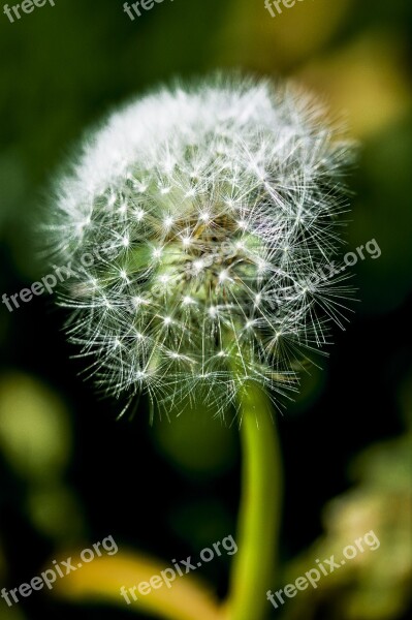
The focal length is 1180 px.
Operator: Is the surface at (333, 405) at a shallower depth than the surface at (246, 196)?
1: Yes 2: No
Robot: 2
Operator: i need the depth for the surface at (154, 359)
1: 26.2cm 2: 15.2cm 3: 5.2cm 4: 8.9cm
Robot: 2
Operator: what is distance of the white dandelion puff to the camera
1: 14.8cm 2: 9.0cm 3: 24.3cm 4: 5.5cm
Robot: 1
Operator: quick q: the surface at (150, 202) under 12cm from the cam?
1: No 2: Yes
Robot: 1
